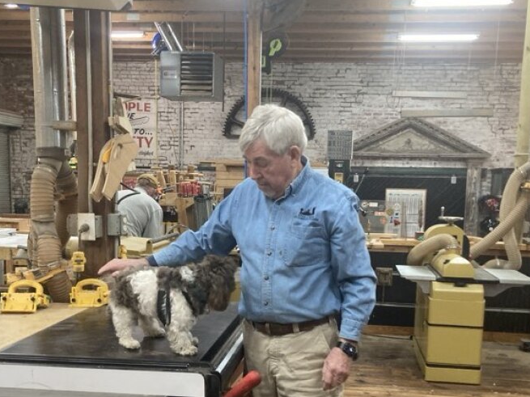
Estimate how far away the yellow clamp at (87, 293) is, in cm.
261.3
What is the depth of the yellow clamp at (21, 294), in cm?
240.6
